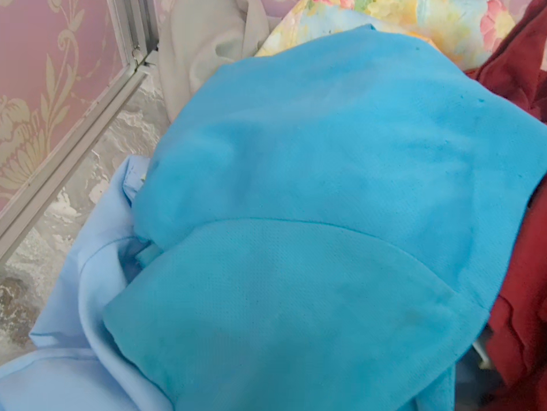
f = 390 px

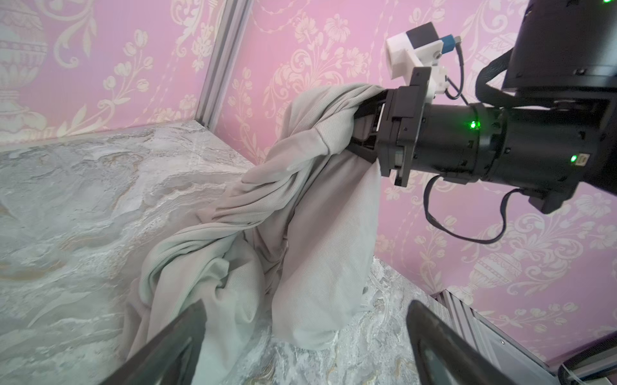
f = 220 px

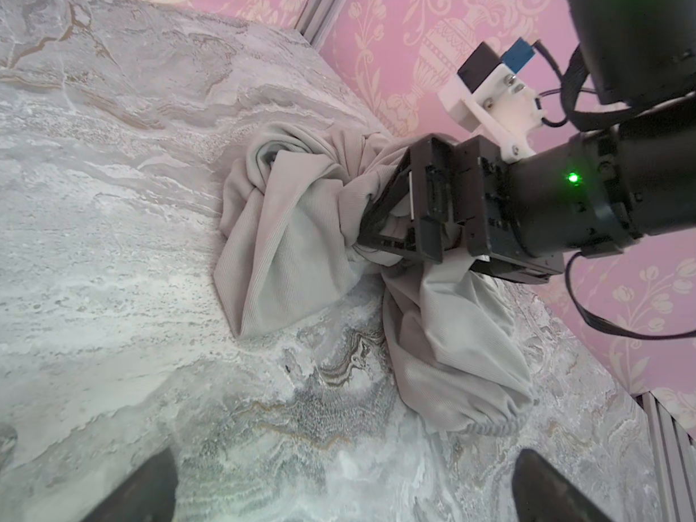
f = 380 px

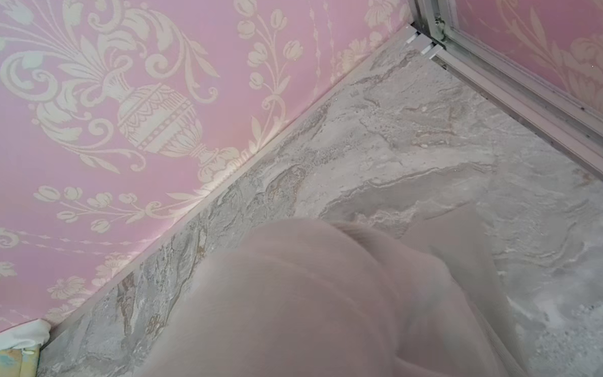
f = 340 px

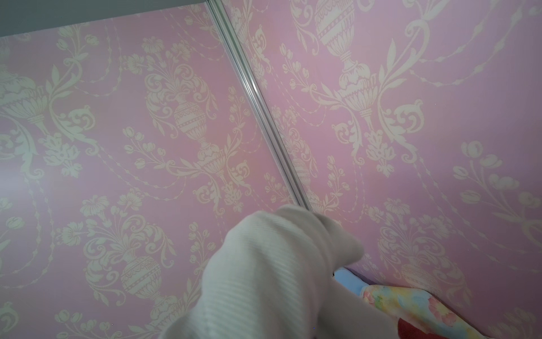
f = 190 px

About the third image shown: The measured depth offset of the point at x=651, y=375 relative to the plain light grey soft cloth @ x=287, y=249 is 29.4 cm.
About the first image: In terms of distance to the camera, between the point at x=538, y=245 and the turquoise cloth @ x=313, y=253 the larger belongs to the point at x=538, y=245.
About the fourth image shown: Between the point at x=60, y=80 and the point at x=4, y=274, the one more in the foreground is the point at x=60, y=80.
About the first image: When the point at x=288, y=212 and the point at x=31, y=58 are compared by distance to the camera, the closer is the point at x=288, y=212.
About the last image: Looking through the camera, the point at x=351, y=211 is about 52.1 cm away.
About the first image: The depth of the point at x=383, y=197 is 17.9 cm.
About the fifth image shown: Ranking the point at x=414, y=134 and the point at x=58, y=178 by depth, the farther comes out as the point at x=58, y=178.
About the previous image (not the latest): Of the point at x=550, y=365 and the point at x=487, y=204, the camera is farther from the point at x=487, y=204.
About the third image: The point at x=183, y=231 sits 25.0 cm from the camera.
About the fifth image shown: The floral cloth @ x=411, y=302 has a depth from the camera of 43.5 cm.
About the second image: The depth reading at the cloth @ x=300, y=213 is 22.5 cm.
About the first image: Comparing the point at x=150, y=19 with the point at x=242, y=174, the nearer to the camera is the point at x=242, y=174.
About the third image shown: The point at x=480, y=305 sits 25.7 cm from the camera.
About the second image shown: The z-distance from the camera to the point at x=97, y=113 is 35.0 cm.
